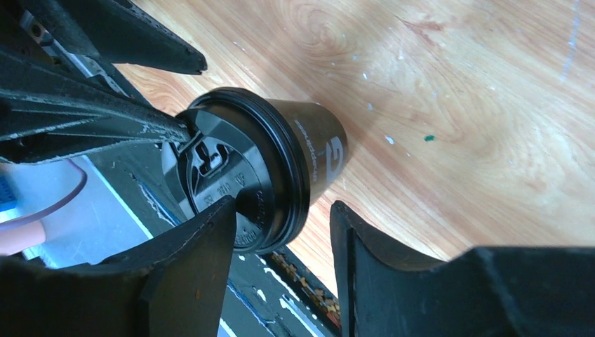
* **the black-lidded cup side-to-side offset (centimeters):** 0.7 left
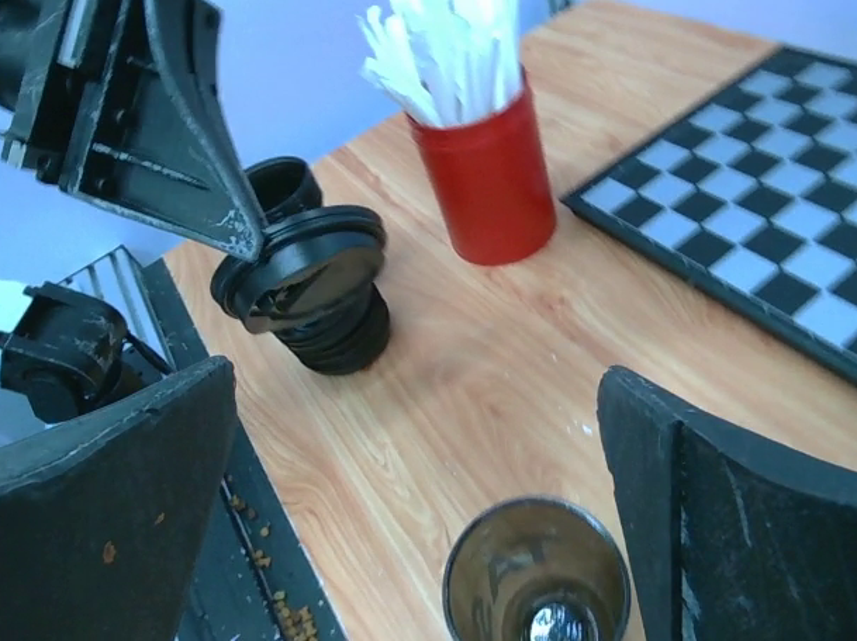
* **the red cup side-to-side offset (centimeters):** 3.8 right
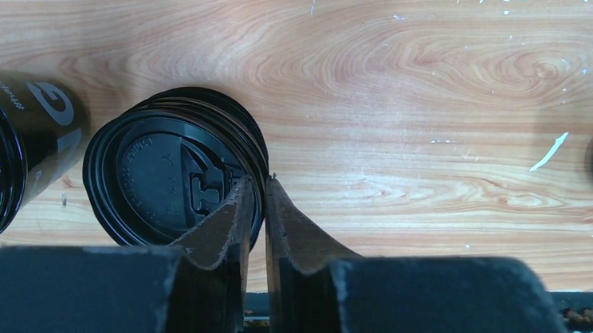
* **the black-lidded cup at (5, 123) side-to-side offset (centimeters):** 10.1 left
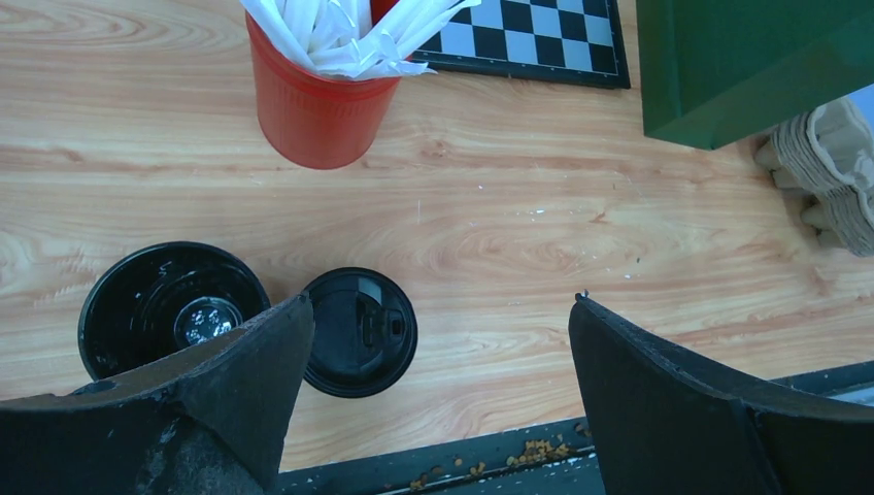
* **the black lid at (365, 319) side-to-side offset (centimeters):** 5.6 left
